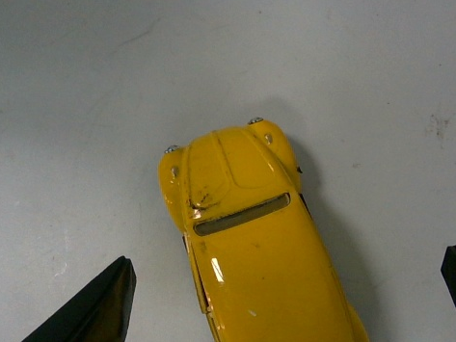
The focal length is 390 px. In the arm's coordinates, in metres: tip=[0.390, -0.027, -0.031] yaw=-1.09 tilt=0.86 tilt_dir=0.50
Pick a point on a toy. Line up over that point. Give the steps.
Toy: at (291, 339)
Where the gripper would land: (270, 261)
Offset right in the picture ≈ 0.005 m
Offset up in the picture ≈ -0.020 m
Picture right, in the arm's axes = (cos(yaw), sin(yaw)) = (cos(-1.09), sin(-1.09)) = (0.462, -0.887)
Picture up, in the arm's axes = (-sin(yaw), cos(yaw)) = (0.887, 0.462)
Move = offset right × picture right + offset up × picture up = 0.005 × (0.462, -0.887) + (-0.020) × (0.887, 0.462) = (-0.015, -0.014) m
Target = tip + move = (0.390, -0.027) + (-0.015, -0.014) = (0.375, -0.041) m
Length of the move = √((-0.015)² + (-0.014)²) = 0.021 m
Lined up before moving (within 0.02 m)? 0.021 ≥ 0.02, so no
